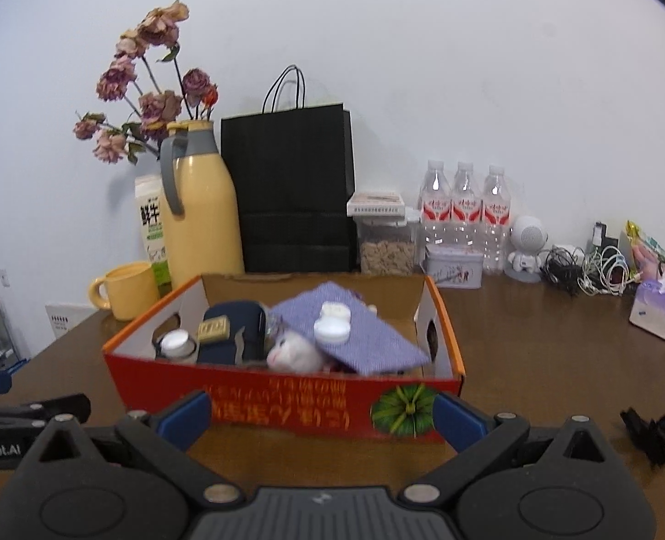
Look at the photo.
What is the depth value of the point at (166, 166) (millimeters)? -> Somewhere near 449 mm.
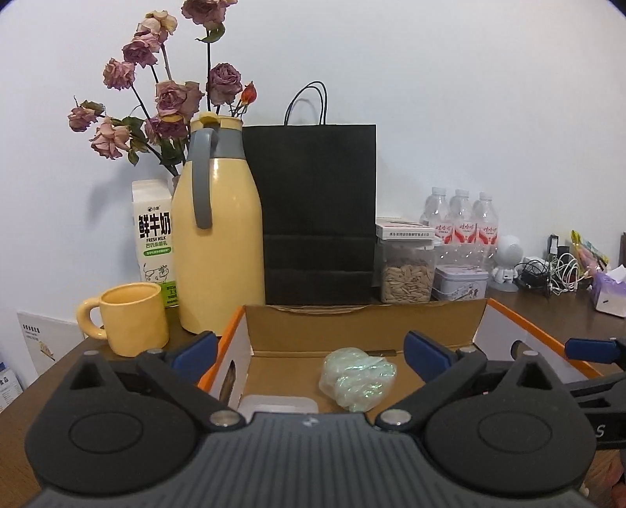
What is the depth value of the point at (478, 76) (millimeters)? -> Somewhere near 526 mm.
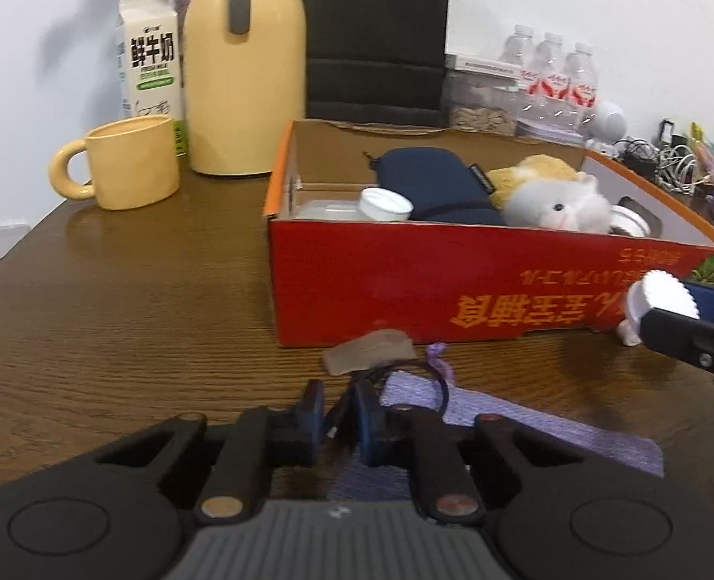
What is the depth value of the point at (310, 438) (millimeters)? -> Somewhere near 92 mm.
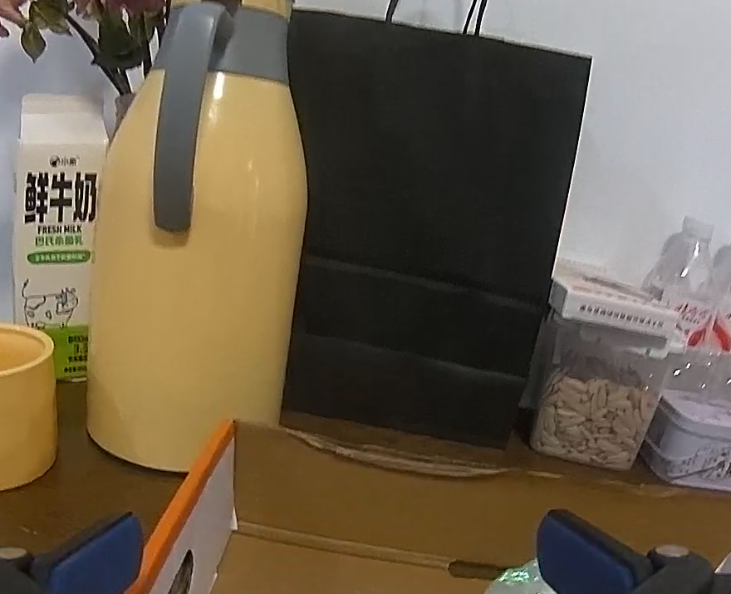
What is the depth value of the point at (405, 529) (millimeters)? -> Somewhere near 321 mm.
